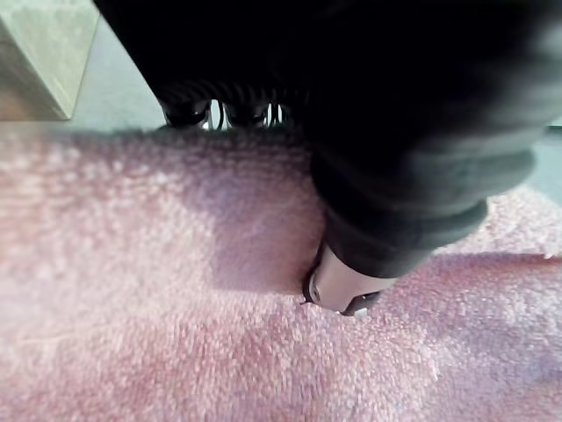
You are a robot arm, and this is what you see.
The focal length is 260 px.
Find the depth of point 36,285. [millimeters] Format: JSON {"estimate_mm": 131}
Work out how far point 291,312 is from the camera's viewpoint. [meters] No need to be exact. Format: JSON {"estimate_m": 0.12}
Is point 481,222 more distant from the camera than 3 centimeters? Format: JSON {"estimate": true}
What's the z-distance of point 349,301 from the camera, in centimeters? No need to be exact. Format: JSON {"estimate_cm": 10}
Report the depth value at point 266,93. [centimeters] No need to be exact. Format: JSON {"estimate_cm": 8}
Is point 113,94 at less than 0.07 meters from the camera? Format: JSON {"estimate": false}
